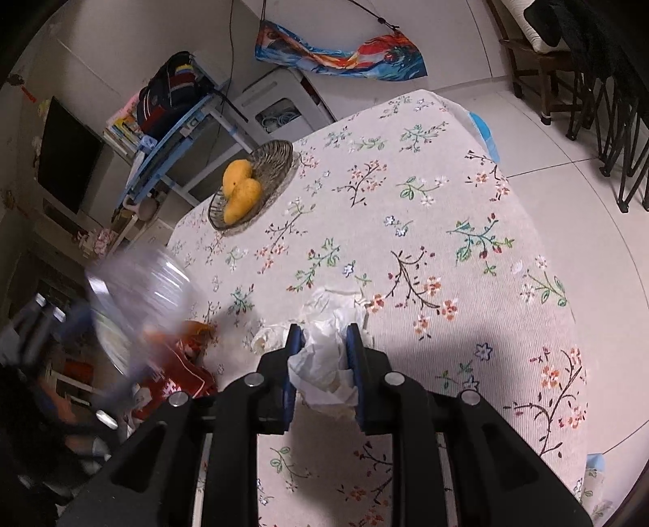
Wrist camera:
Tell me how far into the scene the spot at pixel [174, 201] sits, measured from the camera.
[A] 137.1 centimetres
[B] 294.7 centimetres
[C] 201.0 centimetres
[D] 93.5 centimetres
A
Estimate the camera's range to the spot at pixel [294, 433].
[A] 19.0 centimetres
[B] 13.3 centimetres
B
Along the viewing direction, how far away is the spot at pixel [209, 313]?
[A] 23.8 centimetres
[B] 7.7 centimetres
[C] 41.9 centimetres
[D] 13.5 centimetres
A
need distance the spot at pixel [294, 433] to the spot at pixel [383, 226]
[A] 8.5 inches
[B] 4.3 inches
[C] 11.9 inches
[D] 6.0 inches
D
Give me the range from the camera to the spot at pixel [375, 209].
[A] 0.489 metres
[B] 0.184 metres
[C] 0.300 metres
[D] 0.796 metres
B
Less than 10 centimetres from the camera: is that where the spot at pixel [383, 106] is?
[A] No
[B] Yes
A
